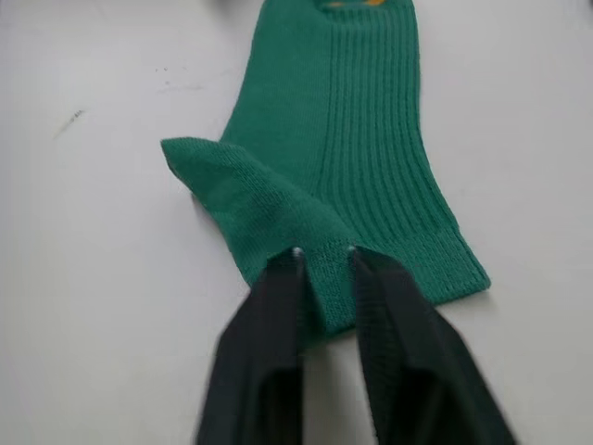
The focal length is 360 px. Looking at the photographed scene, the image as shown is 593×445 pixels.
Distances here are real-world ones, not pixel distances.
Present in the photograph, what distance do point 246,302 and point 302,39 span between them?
0.482 feet

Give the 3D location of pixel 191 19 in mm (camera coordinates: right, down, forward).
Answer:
(-56, -108, 195)

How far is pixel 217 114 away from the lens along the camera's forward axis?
15.3 cm

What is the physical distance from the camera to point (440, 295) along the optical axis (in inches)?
4.25

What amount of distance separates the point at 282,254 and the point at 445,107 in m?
0.111

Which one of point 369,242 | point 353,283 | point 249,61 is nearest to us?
point 353,283

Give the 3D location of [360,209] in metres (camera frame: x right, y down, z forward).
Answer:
(0.023, -0.004, 0.126)

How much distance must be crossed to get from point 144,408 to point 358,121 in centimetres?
12.6

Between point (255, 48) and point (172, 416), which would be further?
point (255, 48)

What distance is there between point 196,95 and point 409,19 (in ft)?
0.382

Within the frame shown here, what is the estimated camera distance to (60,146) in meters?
0.151

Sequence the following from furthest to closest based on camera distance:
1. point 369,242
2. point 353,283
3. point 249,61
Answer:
point 249,61 > point 369,242 > point 353,283

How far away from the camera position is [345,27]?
0.182 m

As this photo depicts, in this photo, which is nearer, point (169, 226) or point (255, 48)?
point (169, 226)

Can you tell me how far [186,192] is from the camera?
0.132m

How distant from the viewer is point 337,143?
5.68 inches

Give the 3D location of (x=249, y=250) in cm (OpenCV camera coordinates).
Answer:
(-1.4, 1.0, 11.4)

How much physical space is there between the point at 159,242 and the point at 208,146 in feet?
0.118

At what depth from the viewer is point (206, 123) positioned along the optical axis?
0.150 meters

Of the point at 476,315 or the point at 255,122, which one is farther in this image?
the point at 255,122

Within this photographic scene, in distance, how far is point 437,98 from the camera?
159mm

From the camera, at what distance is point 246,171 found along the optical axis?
0.115m

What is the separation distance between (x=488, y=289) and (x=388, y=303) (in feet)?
0.194
